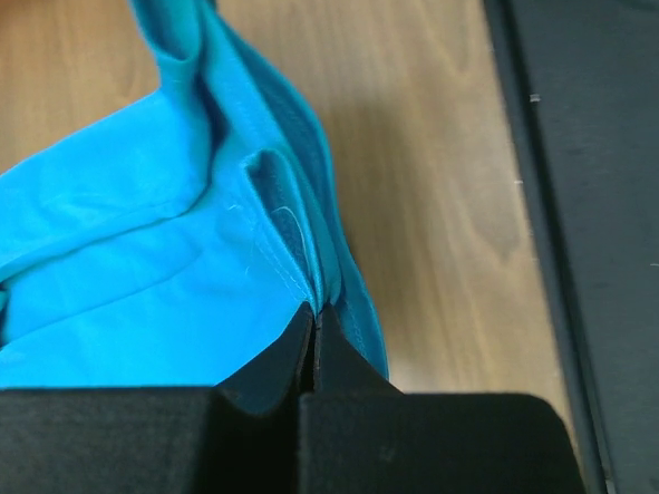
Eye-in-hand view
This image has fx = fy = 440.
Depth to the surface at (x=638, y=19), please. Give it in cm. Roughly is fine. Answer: 21 cm
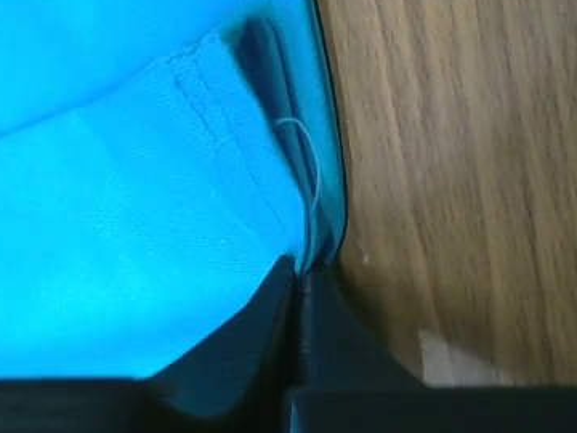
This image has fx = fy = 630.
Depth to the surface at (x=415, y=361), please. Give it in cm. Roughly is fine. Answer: 14 cm
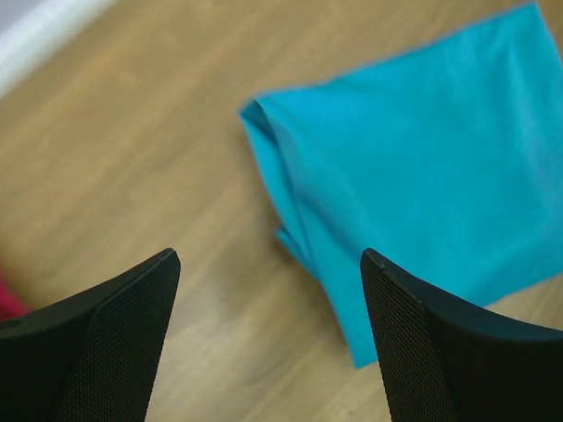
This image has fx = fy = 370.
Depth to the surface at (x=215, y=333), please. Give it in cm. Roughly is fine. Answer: 27 cm
